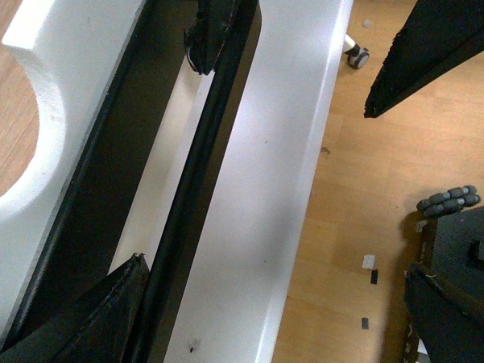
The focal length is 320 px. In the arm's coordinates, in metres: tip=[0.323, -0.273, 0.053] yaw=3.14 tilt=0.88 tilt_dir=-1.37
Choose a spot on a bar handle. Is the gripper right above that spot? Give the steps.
Bar handle: pixel (194, 195)
Spot straight below the gripper: (314, 298)
Offset right in the image ≈ -0.021 m
Offset up in the image ≈ 0.018 m
Image right, in the arm's axes = (cos(yaw), sin(yaw)) = (cos(3.14), sin(3.14)) = (-1.000, 0.002)
Image up, in the arm's axes = (-sin(yaw), cos(yaw)) = (-0.002, -1.000)
Move = offset right * image right + offset up * image up = -0.021 * (-1.000, 0.002) + 0.018 * (-0.002, -1.000) = (0.021, -0.018) m
New position = tip + move = (0.323, -0.273) + (0.021, -0.018) = (0.344, -0.291) m
Length of the move = sqrt(0.021^2 + (-0.018)^2) = 0.028 m
Lined up (within 0.02 m)? 0.028 >= 0.02, so no
